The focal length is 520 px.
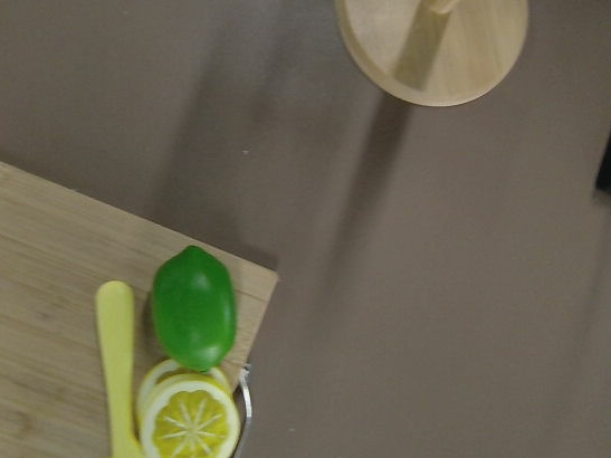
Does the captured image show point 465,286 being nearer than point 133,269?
No

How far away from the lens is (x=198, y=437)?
31.4cm

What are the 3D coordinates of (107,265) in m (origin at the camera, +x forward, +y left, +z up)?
(0.326, 0.125, -0.023)

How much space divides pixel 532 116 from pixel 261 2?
0.224 metres

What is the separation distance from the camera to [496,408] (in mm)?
384

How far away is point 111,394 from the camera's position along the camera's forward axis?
1.033 feet

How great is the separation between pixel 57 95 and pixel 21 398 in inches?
7.62

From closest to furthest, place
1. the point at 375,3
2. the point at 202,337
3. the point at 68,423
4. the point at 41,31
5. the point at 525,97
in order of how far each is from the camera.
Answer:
the point at 202,337 < the point at 68,423 < the point at 41,31 < the point at 375,3 < the point at 525,97

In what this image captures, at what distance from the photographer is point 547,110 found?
0.408 m

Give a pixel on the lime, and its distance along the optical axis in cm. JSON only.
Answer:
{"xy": [194, 308], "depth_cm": 29.2}

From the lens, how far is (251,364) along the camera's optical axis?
352 millimetres

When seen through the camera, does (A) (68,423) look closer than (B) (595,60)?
Yes

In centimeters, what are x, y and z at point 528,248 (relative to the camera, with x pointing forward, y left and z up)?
(39.7, -17.0, -1.5)

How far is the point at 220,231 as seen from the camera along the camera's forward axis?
1.162 ft

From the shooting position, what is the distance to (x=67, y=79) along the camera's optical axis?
13.41 inches

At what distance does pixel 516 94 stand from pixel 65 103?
33.1 cm

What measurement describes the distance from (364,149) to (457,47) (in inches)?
4.12

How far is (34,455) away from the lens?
1.022 feet
